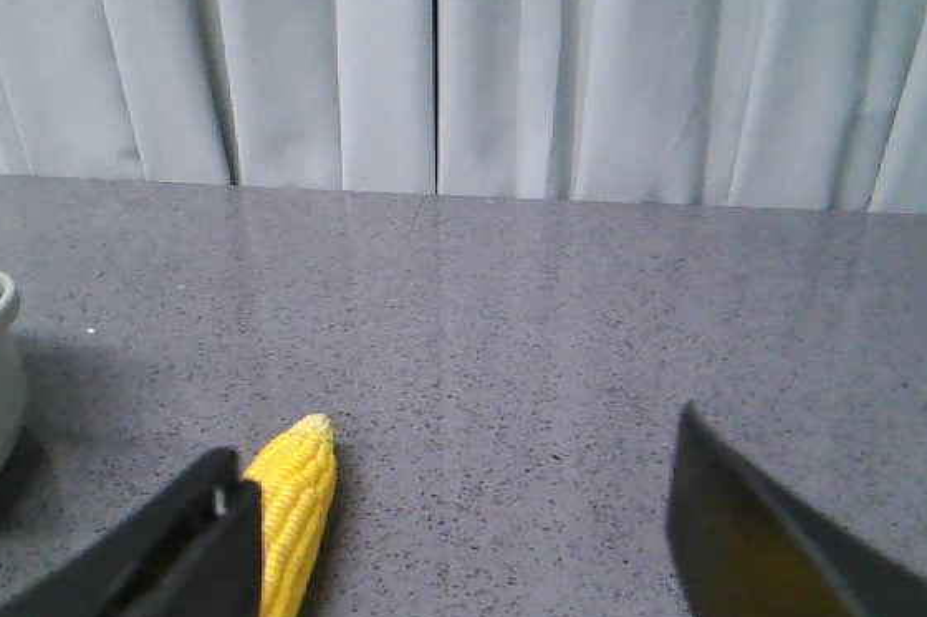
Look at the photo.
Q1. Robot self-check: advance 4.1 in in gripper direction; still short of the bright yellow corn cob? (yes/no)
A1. Yes

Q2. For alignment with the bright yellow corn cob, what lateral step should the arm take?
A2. Left by 2.9 in

